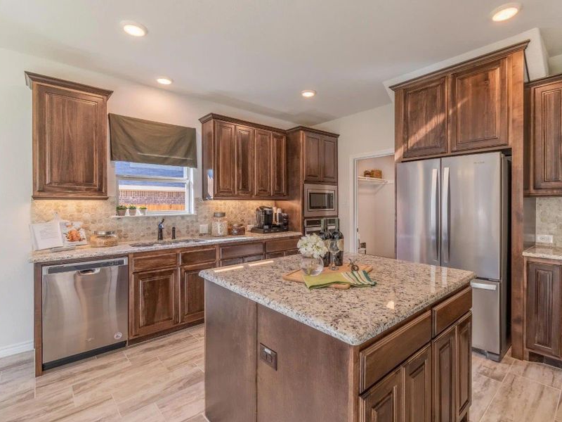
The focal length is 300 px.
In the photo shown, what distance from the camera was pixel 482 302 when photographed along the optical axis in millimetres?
2650

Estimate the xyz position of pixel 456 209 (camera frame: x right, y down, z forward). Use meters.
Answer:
(1.63, -0.02, 2.75)

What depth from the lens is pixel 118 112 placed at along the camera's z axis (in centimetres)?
336

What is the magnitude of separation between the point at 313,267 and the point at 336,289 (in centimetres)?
26

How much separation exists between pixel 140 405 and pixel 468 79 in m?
3.80

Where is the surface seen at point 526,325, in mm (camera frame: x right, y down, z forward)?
(2132, 997, 2559)

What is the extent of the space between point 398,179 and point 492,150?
849 mm

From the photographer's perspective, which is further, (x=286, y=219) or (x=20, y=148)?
(x=286, y=219)

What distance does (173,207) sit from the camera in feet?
12.6

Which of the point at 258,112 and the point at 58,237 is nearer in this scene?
the point at 58,237

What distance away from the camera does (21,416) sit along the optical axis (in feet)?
6.46

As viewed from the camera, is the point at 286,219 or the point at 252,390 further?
the point at 286,219

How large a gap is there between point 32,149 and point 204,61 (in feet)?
5.77

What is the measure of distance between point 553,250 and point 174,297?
3.63 meters

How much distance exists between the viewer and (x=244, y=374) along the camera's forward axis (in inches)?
61.2

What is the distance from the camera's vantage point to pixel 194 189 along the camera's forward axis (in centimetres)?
393

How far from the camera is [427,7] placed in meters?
2.12

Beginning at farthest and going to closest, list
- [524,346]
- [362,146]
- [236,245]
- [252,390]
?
[362,146], [236,245], [524,346], [252,390]

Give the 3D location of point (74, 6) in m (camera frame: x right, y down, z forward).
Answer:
(-1.47, -1.45, 2.13)

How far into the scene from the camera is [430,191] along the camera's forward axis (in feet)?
9.52

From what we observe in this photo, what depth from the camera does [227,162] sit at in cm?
391

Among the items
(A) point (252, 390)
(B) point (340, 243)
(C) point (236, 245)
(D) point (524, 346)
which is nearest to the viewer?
(A) point (252, 390)

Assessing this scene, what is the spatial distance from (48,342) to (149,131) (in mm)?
2302
